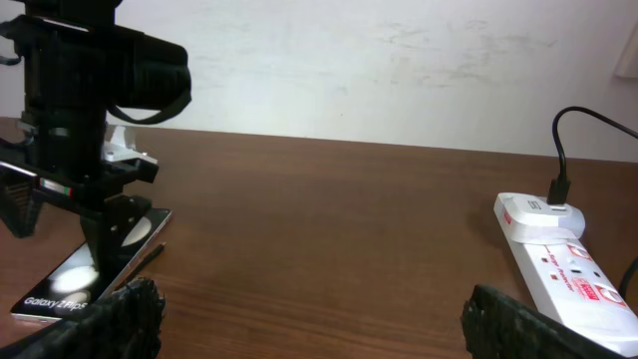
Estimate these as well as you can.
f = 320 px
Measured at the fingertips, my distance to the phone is 0.326 m.
